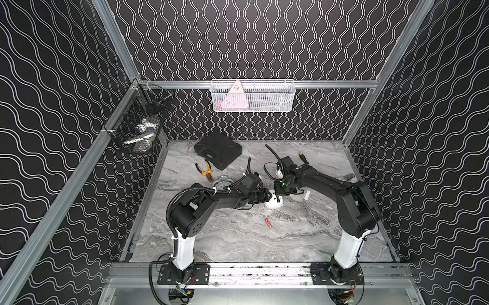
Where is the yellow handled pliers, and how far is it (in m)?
(208, 175), 1.055 m
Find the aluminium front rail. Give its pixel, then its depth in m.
(223, 276), 0.769 m
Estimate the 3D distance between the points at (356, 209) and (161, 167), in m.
1.01
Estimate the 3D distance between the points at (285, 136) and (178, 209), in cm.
90.2
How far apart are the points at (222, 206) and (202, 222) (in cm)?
11.0
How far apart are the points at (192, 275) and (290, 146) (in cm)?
87.8
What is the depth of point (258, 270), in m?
0.78
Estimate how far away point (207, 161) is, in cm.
111.8
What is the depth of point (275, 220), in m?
0.90
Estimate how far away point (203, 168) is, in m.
1.09
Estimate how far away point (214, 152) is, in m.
1.09
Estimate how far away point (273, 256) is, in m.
0.81
